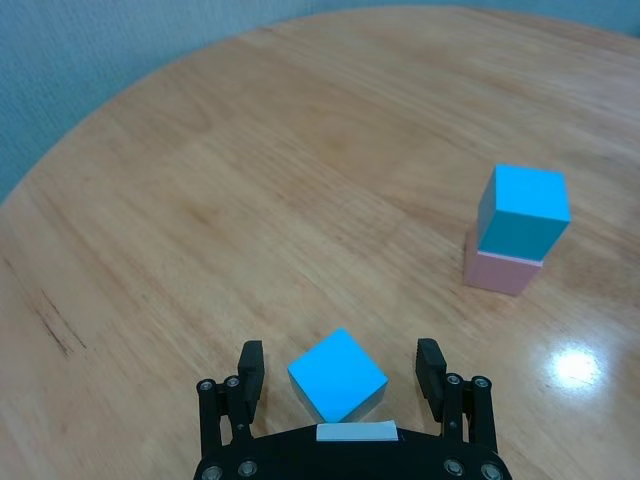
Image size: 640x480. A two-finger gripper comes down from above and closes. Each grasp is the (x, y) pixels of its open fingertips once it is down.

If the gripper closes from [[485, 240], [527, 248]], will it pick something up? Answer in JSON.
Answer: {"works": false, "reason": "too_narrow"}

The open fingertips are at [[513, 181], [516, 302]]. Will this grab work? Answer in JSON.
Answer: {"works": true}

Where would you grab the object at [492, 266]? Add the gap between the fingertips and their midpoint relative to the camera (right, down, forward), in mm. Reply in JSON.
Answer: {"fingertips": [[453, 224], [563, 243]], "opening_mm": 53, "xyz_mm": [96, -5, 197]}

